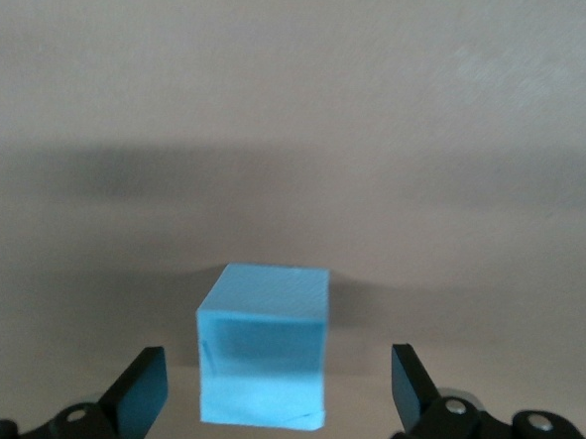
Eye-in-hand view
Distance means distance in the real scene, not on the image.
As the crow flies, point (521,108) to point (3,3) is 268 mm.
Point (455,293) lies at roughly 220 mm from the camera.
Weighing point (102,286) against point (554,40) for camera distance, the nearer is point (554,40).
